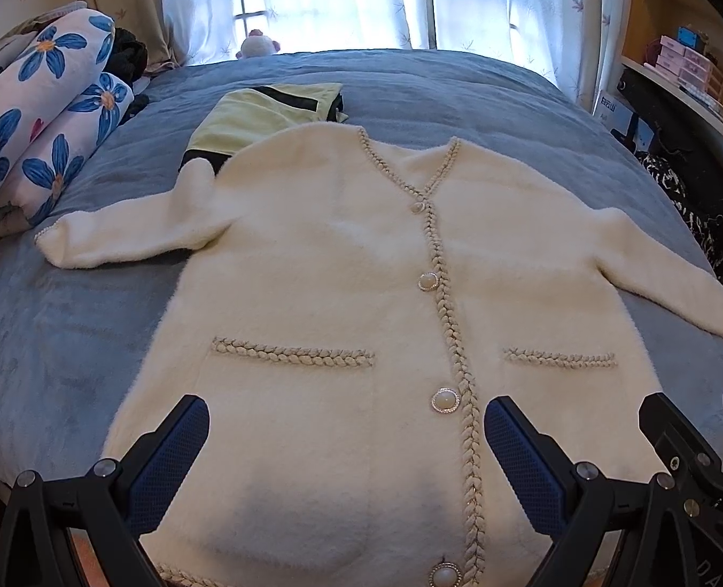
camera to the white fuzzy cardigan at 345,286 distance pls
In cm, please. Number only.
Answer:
32.6
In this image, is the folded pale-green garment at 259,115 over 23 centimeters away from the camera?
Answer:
Yes
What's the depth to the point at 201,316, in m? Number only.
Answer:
0.300
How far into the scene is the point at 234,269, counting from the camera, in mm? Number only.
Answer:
343
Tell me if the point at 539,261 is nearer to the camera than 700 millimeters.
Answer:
Yes
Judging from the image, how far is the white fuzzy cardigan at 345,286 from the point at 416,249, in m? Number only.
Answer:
0.094
